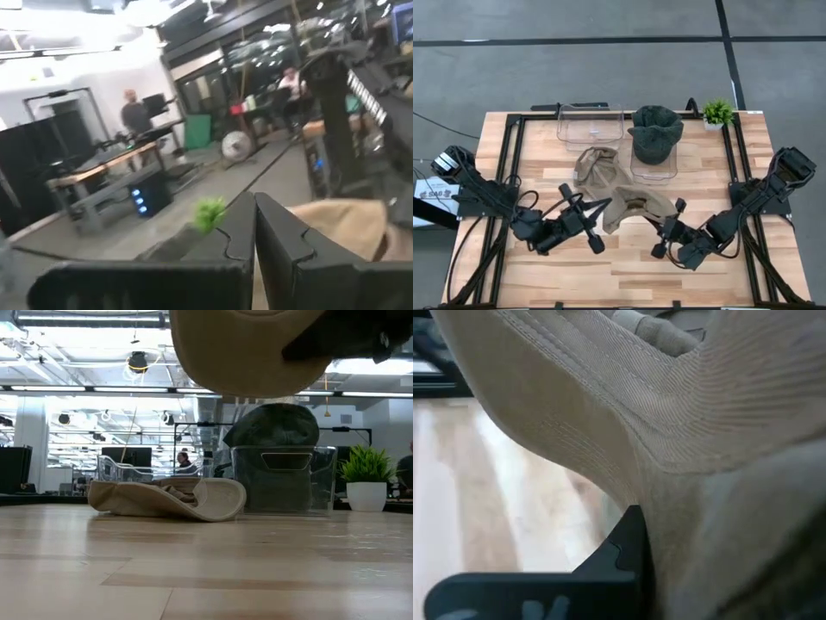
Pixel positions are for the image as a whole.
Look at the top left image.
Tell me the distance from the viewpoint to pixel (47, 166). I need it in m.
around 3.768 m
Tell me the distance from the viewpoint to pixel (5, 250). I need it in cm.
around 274.0 cm
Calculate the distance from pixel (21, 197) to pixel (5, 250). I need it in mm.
around 1537 mm
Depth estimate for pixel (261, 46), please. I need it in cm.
around 448.0 cm
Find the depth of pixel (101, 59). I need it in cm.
around 456.5 cm
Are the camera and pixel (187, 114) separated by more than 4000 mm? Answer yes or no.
yes
